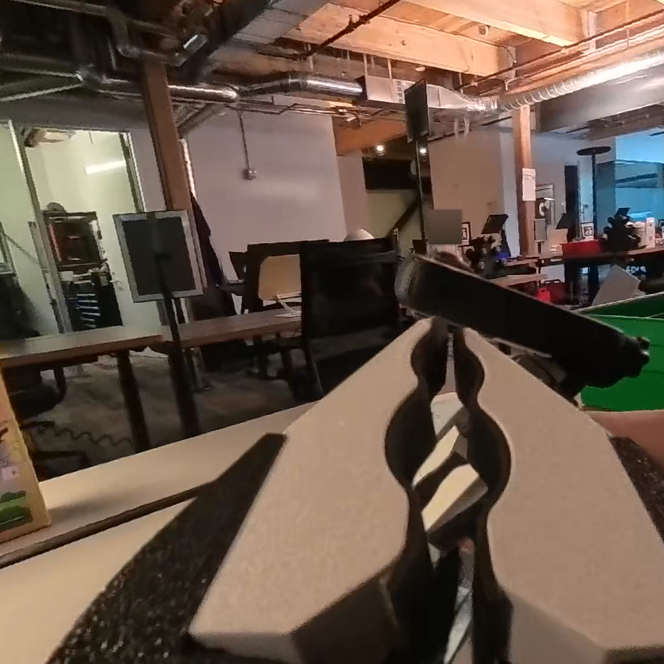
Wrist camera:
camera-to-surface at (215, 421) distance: 145 in
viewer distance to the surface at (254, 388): 175 in
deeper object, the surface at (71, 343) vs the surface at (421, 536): The surface at (71, 343)
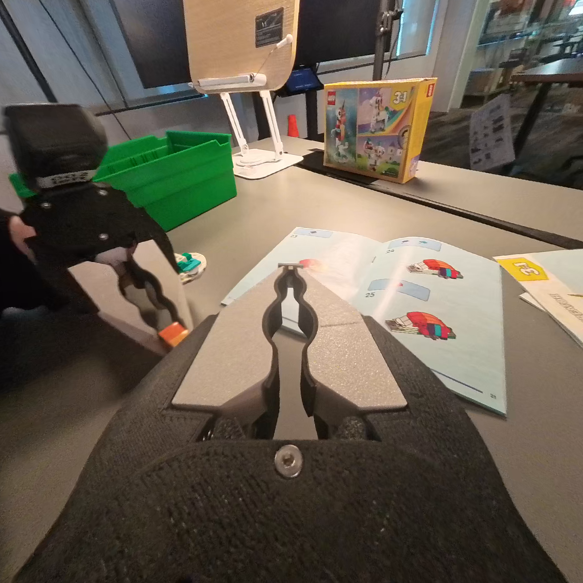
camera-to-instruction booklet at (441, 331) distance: 8 in
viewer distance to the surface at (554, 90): 141 in
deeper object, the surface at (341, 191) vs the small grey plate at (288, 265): The surface at (341, 191)
